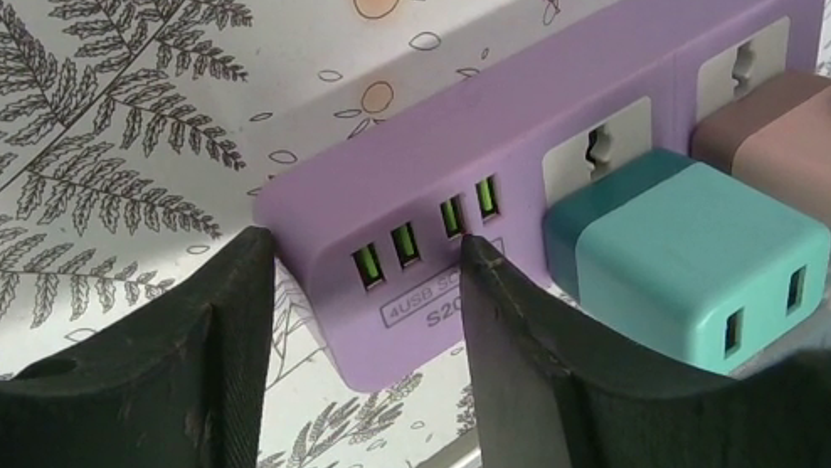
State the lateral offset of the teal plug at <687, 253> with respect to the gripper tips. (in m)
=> 0.064 to the right
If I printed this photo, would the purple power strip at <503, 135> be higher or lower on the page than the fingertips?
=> higher
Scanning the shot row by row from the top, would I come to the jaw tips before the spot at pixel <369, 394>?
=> yes
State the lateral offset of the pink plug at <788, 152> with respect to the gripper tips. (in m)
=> 0.097 to the right
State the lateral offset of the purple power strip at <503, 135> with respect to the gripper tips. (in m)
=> 0.030 to the right
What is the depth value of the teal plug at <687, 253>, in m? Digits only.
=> 0.131
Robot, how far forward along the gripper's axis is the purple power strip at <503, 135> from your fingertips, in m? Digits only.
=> 0.016
